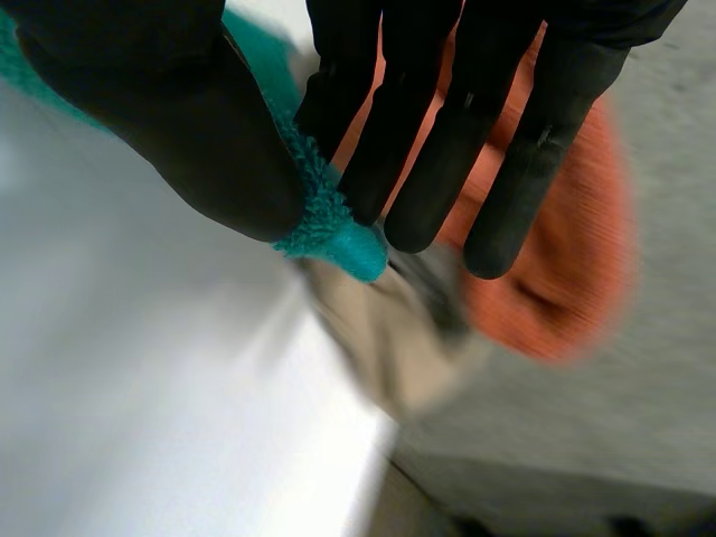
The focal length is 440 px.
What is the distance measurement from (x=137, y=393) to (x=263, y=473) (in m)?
0.071

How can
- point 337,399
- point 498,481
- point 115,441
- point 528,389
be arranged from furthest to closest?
1. point 498,481
2. point 528,389
3. point 337,399
4. point 115,441

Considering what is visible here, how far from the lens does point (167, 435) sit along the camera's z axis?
0.171 meters

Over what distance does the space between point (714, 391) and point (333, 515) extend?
0.878 meters

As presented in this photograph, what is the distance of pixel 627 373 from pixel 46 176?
957 mm

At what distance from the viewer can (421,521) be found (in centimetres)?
134.1

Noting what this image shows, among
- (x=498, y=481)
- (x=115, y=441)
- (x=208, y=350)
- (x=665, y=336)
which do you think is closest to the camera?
(x=115, y=441)

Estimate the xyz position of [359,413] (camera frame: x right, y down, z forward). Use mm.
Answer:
(3, 88, 262)

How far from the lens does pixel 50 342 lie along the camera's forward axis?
149 mm

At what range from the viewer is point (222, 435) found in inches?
7.45

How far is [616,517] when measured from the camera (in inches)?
44.29

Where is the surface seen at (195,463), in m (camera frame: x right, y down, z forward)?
(-0.064, 0.080, 0.176)

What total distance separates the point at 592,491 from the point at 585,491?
0.052 ft

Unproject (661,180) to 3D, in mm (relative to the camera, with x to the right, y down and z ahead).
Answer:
(433, -118, 614)

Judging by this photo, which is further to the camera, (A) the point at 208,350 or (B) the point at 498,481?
(B) the point at 498,481

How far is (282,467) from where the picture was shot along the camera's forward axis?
209mm

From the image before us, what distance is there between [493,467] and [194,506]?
1.193 m

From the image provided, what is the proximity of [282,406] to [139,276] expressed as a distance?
0.093m

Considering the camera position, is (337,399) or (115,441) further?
(337,399)

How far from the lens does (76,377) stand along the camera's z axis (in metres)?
0.152

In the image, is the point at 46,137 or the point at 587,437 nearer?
the point at 46,137

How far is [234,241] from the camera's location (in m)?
0.223

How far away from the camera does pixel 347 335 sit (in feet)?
0.825
